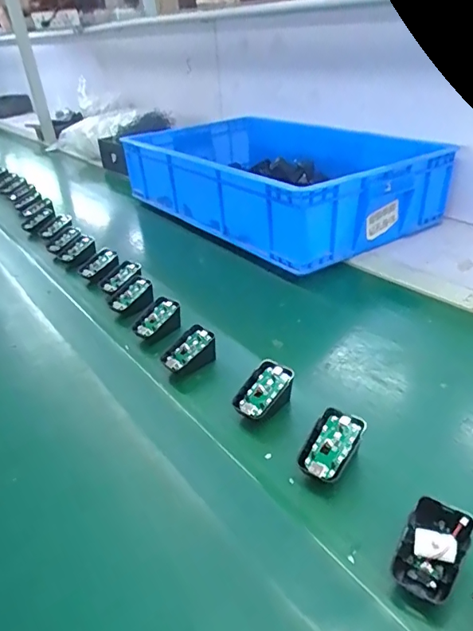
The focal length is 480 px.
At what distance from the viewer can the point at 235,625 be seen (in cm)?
34.0

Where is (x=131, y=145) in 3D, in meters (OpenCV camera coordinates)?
(-0.266, -0.432, 1.228)

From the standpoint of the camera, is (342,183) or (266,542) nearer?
(266,542)

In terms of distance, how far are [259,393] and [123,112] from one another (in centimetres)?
168.5

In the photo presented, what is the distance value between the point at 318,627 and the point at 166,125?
5.149 ft

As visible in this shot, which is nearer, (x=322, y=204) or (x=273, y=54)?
(x=322, y=204)

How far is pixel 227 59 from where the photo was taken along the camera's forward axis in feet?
4.573

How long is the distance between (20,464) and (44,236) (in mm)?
670

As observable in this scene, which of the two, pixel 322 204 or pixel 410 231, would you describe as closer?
pixel 322 204

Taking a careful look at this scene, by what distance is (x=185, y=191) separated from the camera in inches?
40.42

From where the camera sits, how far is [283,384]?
0.536 metres

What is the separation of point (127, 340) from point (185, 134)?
2.904 ft

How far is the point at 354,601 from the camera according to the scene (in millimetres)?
348

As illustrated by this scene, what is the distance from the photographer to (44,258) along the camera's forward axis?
3.332ft

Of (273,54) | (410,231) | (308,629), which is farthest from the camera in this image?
(273,54)

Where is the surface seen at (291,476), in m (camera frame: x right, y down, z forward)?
(0.052, 0.153, 0.462)

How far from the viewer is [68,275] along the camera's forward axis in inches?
37.15

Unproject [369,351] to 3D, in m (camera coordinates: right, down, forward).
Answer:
(0.170, 0.046, 0.619)

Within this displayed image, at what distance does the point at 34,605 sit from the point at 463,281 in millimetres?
692

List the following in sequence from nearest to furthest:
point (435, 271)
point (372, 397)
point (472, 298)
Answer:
point (372, 397) → point (472, 298) → point (435, 271)

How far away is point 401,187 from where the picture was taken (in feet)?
2.756

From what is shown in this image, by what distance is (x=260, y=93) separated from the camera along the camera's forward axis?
4.539 ft

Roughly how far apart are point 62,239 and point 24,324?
11.31 inches
